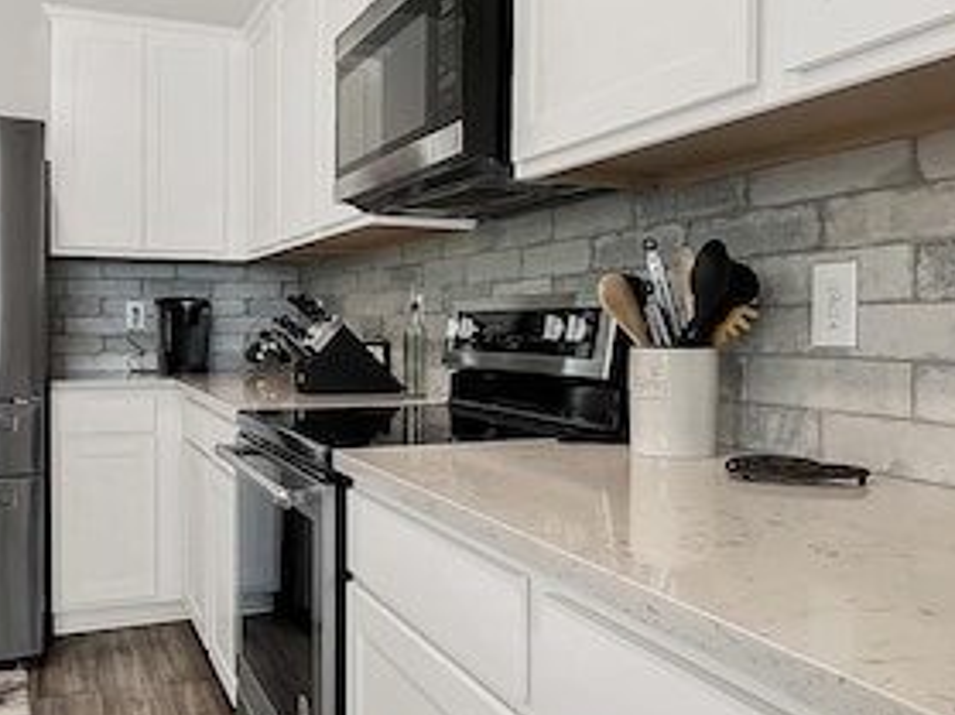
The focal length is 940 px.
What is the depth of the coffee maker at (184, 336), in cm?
374.4
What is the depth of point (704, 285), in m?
1.41
